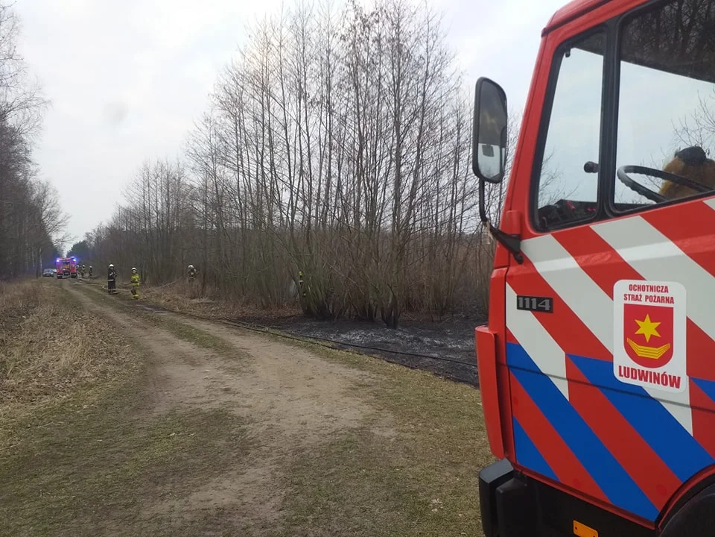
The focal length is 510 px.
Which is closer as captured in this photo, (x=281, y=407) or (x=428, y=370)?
(x=281, y=407)

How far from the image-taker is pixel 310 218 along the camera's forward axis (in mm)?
16875

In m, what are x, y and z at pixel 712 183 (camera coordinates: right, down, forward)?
(1.11, -0.27, 1.61)

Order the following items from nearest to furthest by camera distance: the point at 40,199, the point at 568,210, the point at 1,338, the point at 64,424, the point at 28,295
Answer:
the point at 568,210 < the point at 64,424 < the point at 1,338 < the point at 28,295 < the point at 40,199

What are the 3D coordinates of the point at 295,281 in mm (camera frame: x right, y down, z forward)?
(-2178, 456, 18016)

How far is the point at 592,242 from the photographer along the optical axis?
188 cm

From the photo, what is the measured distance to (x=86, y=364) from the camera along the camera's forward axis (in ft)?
29.8

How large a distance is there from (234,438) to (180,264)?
3544 cm

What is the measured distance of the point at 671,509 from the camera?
163cm

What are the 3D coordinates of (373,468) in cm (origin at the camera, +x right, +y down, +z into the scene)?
(14, 174, 448)

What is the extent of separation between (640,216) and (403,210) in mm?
13083

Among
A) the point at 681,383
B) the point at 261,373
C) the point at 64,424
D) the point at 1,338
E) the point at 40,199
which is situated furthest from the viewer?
the point at 40,199

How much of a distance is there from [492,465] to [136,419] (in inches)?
195

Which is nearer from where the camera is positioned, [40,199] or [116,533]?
[116,533]

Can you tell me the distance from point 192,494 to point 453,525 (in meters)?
2.04

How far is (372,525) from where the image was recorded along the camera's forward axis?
355 cm

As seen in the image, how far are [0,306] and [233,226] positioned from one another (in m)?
9.35

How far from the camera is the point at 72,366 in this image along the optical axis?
28.6 ft

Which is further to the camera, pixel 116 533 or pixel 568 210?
pixel 116 533

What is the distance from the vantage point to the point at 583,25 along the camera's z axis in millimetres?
1998

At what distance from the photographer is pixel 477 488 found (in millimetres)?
4062

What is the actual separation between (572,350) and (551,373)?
0.14 metres

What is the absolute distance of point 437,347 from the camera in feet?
38.6
